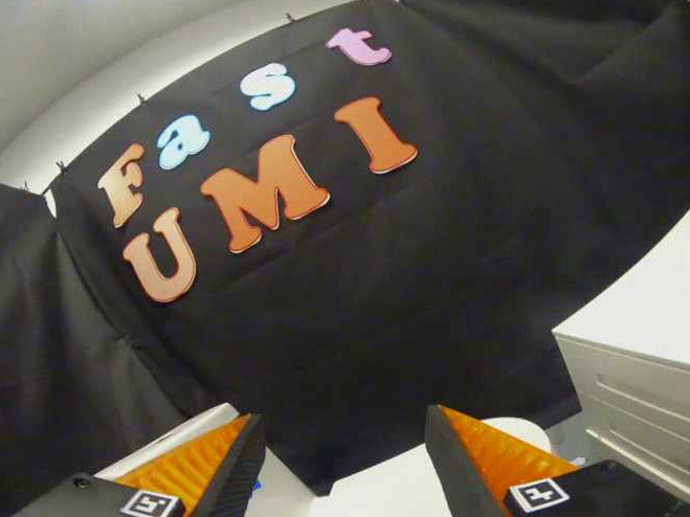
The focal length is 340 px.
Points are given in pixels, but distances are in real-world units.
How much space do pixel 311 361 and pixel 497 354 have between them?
2.095 feet

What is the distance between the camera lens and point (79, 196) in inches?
47.89

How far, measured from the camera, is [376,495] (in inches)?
21.09

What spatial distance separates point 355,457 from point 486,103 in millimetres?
1598

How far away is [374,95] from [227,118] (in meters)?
0.562

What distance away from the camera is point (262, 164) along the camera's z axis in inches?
45.22

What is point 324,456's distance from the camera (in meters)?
1.074

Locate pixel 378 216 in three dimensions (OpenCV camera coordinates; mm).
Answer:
(109, -159, 1108)

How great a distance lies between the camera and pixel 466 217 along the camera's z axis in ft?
3.570

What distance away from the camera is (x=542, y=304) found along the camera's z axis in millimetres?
1045

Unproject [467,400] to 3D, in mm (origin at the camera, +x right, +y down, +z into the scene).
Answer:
(429, 560, 1045)

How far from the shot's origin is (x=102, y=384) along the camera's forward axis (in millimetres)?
969

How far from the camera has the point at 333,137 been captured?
3.733 ft

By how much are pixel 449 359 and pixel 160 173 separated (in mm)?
1331

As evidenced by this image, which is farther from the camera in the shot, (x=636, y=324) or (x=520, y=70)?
(x=520, y=70)

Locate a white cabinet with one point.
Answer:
(668, 412)

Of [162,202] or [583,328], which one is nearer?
[583,328]
